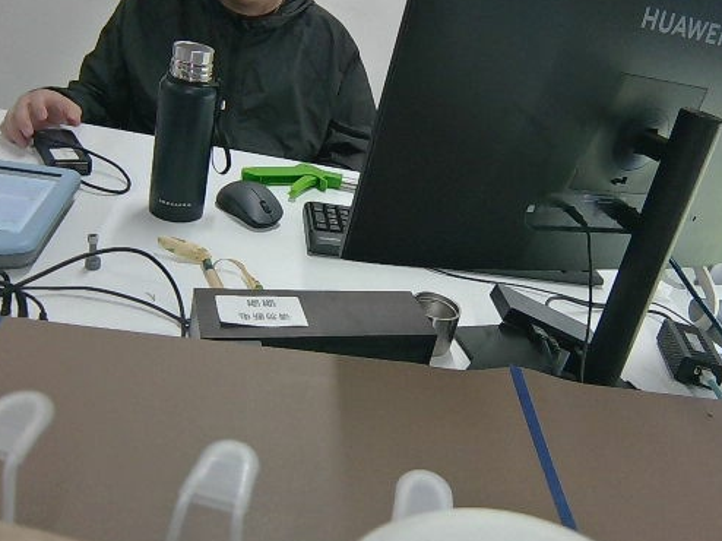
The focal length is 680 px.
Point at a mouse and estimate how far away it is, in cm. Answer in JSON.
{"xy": [246, 201], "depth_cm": 93.5}
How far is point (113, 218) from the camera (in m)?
0.854
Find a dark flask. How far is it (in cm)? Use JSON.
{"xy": [187, 88], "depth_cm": 82.2}
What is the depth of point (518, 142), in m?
0.609
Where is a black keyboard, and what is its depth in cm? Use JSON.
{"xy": [325, 220], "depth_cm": 95.5}
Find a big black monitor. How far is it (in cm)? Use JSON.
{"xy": [551, 44], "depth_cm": 56.9}
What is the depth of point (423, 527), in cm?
18.1
